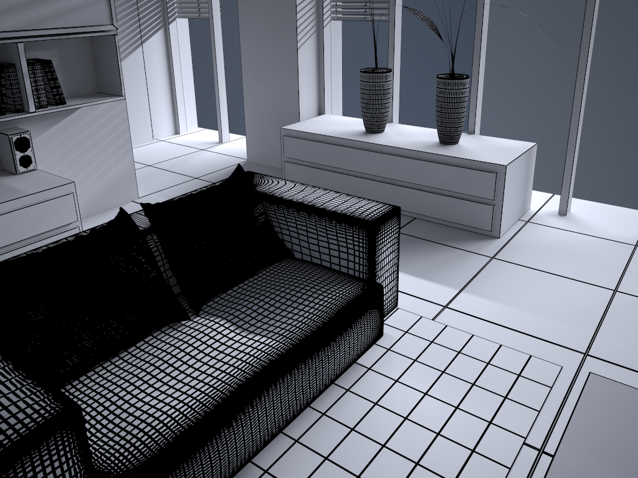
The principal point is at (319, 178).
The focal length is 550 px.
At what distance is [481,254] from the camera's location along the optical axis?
9.96 feet

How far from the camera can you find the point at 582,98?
328 centimetres

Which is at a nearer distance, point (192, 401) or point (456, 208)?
point (192, 401)

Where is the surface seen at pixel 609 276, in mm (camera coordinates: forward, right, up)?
(2777, 1467, -499)

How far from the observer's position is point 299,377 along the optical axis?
1753 millimetres

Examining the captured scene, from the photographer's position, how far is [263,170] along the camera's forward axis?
4.53 meters

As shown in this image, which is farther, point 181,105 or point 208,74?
point 208,74

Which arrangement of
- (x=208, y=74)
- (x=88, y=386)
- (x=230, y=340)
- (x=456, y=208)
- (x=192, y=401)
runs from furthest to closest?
1. (x=208, y=74)
2. (x=456, y=208)
3. (x=230, y=340)
4. (x=88, y=386)
5. (x=192, y=401)

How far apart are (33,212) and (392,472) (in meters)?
2.12

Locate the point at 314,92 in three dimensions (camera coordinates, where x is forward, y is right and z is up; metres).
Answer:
(4.40, -0.04, 0.69)

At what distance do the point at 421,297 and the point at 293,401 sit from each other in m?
1.05

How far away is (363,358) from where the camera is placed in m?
2.19

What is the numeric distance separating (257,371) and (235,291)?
0.52 meters

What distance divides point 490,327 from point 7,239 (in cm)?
231

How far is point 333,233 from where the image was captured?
221 centimetres

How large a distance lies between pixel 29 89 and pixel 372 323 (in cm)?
220

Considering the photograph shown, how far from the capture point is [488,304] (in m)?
2.56

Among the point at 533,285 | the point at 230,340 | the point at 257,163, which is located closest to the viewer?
the point at 230,340

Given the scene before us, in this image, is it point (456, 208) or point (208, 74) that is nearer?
point (456, 208)

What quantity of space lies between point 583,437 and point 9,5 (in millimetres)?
3021

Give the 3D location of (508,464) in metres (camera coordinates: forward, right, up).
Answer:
(1.69, 0.58, -0.88)

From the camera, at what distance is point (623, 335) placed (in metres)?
2.31

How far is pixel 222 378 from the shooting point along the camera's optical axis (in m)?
1.62
